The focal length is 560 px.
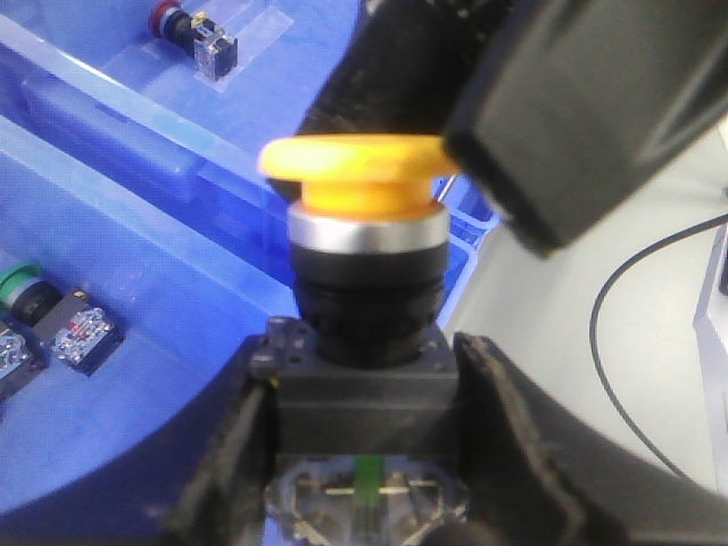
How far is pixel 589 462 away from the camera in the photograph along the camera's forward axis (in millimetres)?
71

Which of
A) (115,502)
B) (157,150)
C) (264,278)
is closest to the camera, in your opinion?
(115,502)

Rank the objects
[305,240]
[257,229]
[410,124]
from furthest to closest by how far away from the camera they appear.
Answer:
[257,229] > [410,124] > [305,240]

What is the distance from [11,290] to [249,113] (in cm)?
23.9

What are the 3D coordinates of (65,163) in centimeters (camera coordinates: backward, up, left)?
(-25.6, 3.8, 13.6)

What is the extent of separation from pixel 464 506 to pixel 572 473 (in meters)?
0.041

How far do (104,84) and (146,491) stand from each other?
0.266m

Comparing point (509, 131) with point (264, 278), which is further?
point (264, 278)

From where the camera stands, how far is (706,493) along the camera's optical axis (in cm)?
6.4

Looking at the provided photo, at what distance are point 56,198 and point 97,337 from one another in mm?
118

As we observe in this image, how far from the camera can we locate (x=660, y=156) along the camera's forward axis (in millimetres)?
71

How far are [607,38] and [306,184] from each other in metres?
0.049

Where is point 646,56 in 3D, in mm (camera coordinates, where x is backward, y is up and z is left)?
(-69, 24, -35)

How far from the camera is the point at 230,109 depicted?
1.627 feet

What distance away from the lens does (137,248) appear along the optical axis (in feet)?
0.852

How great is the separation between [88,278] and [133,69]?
0.235 metres

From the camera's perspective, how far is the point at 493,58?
0.219ft

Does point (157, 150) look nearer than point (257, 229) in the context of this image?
Yes

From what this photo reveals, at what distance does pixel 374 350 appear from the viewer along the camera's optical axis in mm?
99

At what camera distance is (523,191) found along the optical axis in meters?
0.067

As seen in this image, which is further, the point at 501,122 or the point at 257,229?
the point at 257,229

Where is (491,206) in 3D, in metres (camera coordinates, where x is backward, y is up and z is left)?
(-0.075, 0.006, -0.017)

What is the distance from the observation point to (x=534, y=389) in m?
0.093
